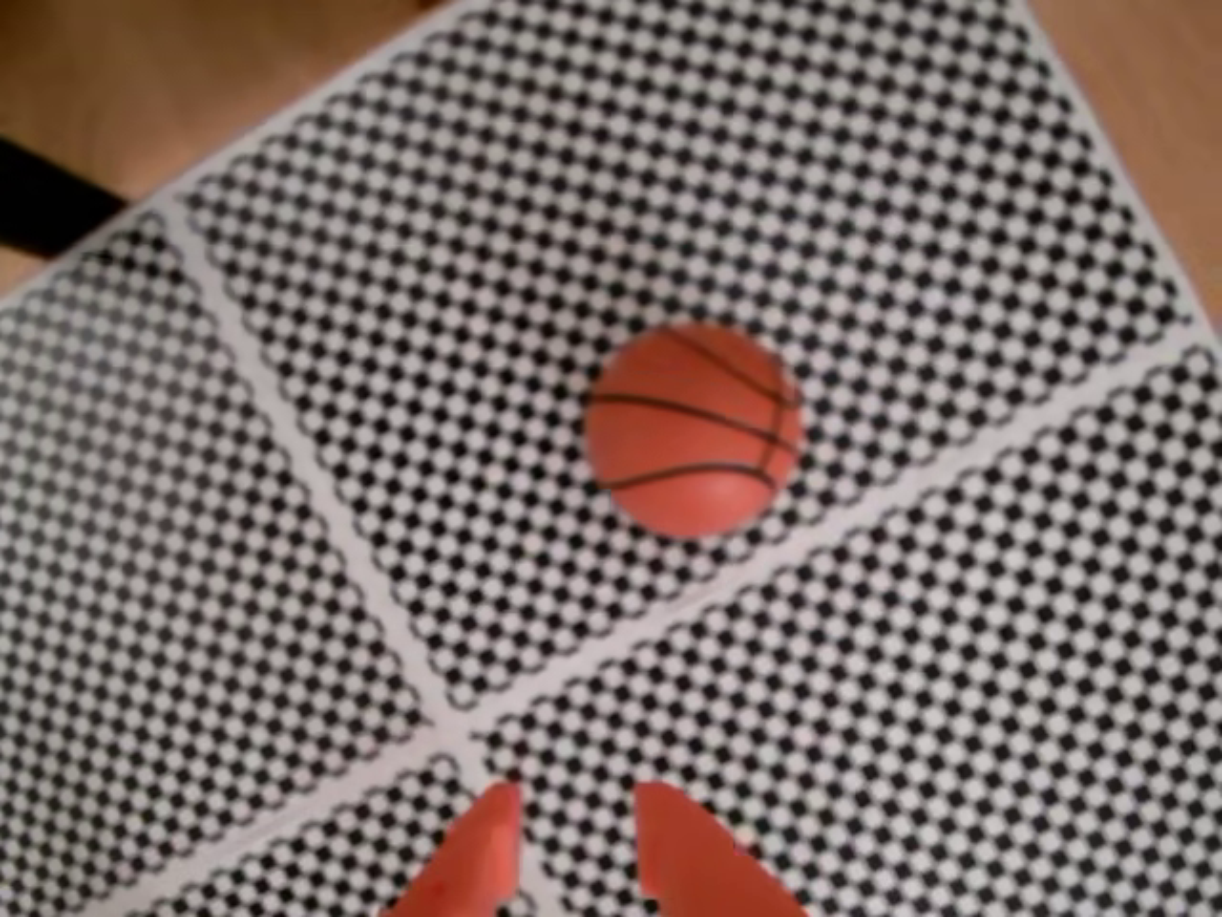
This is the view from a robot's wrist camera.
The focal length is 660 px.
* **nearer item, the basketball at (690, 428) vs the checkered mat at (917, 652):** the basketball
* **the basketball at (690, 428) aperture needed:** 5.8 cm
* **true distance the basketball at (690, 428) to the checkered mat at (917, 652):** 12.8 cm
